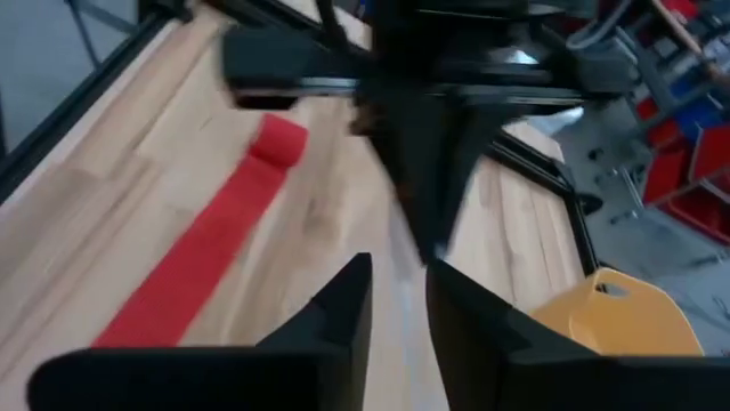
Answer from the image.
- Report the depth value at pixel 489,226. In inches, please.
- Looks like 22 in.
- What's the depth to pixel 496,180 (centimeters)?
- The camera is 64 cm from pixel 496,180.
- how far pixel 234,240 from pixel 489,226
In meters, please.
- That's roughly 0.38 m.
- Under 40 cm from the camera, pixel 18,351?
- Yes.
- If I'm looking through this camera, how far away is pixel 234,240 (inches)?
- The depth is 14 in.
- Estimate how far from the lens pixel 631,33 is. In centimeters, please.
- I'd say 329 cm.
